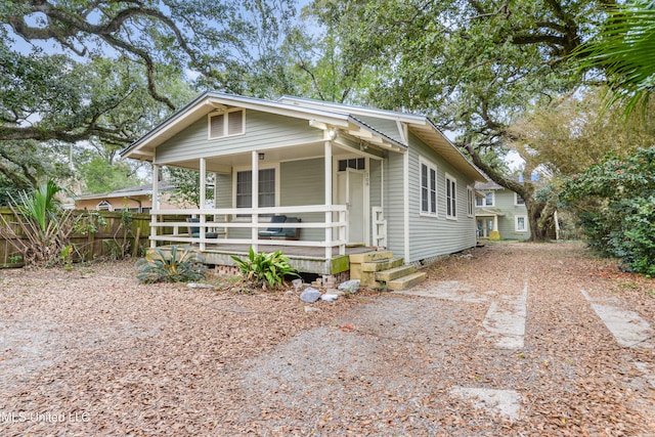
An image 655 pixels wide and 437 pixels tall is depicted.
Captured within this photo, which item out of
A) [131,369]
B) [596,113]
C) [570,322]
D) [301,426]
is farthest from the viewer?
[596,113]

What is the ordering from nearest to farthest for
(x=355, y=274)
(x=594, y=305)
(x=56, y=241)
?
(x=594, y=305)
(x=355, y=274)
(x=56, y=241)

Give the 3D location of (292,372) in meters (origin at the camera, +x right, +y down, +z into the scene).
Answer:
(-0.31, 1.35, 3.02)

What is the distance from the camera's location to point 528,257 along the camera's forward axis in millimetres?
12141

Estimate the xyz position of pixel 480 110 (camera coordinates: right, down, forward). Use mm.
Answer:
(7613, -5398, 17109)

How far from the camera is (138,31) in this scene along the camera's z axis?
520 inches

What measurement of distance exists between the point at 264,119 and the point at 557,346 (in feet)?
21.1

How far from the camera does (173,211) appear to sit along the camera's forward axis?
8.95m

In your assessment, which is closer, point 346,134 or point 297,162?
point 346,134

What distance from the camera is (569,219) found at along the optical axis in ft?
62.7

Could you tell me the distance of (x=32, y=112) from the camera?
11.8 m

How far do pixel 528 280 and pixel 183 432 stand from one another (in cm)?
754

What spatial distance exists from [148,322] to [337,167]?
18.3 feet

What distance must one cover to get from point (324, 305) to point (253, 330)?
1456 millimetres

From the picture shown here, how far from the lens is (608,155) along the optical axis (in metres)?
8.76

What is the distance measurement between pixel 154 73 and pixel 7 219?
8333 mm

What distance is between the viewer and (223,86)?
47.3ft

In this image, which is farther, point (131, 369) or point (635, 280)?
point (635, 280)

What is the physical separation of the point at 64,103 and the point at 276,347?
40.9 ft

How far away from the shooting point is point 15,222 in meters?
8.34

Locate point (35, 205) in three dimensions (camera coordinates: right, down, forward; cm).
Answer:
(-711, -32, 837)

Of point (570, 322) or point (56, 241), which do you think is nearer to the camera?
point (570, 322)

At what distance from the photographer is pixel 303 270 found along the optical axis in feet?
21.3
